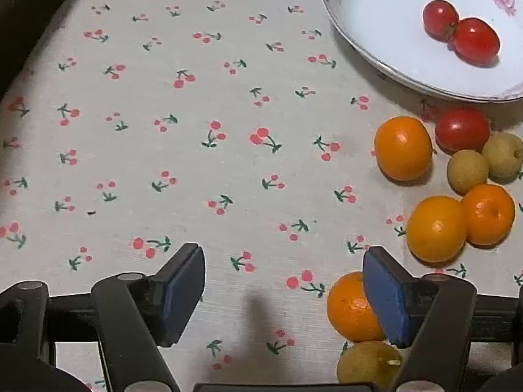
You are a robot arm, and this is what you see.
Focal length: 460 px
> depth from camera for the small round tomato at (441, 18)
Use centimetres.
31.6 cm
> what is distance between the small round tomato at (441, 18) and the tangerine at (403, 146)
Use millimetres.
126 mm
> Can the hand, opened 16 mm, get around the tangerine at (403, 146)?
No
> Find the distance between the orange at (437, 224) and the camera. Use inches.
8.8 in
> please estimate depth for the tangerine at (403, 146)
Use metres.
0.249 m
